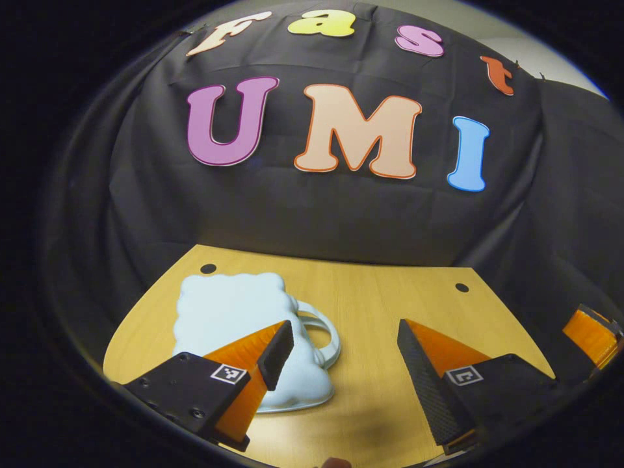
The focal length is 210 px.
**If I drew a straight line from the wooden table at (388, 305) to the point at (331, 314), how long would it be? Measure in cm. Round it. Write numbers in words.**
seventeen centimetres

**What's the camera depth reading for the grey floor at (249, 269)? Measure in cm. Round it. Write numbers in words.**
not found

